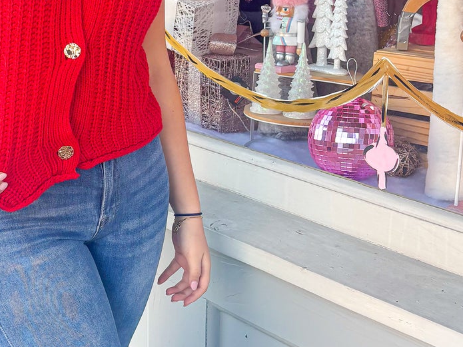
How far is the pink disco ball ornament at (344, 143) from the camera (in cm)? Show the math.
Opposite edges: (359, 97), (359, 180)
True size: about 17.0 cm
Size in pixels = 180 - 97 = 83 px
Focal length: about 940 px
Depth = focal length * true size / size in pixels = 940 * 17.0 / 83 = 192.5 cm
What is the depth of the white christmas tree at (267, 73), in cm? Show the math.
Opposite edges: (271, 39), (255, 93)
True size: about 12.8 cm
Size in pixels = sqrt((271 - 255)^2 + (93 - 39)^2) = 56 px
Depth = focal length * true size / size in pixels = 940 * 12.8 / 56 = 214.9 cm
